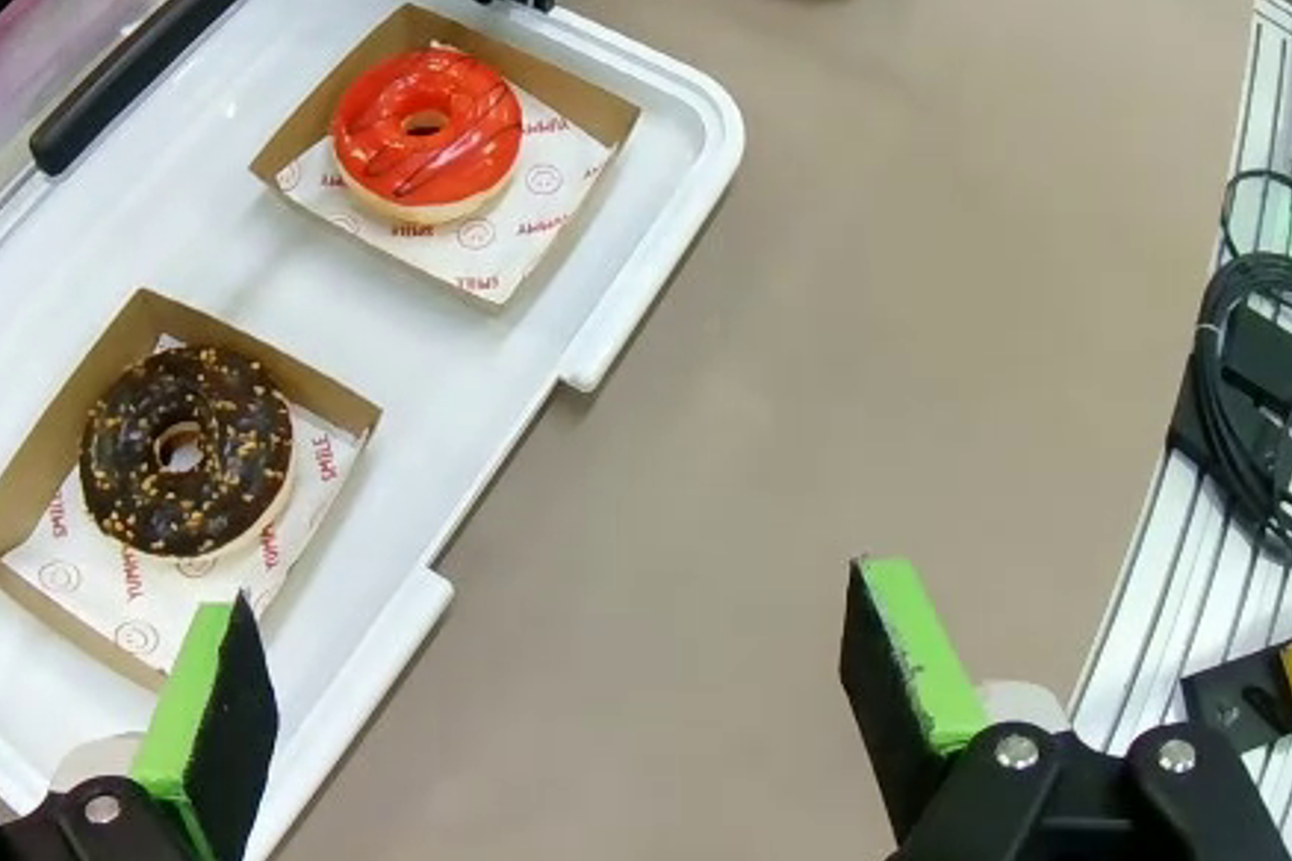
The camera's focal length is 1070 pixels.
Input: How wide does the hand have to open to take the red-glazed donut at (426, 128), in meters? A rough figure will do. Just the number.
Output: 0.09
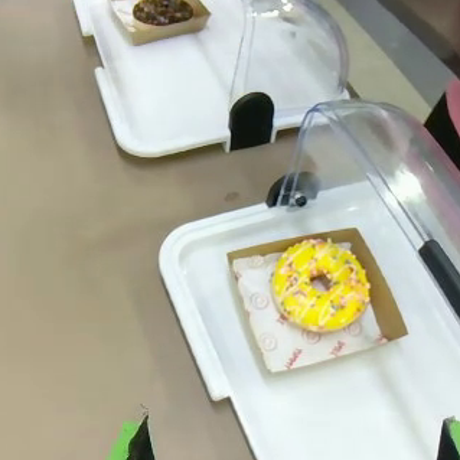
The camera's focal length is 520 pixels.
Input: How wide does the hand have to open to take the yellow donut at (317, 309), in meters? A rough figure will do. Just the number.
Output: 0.09
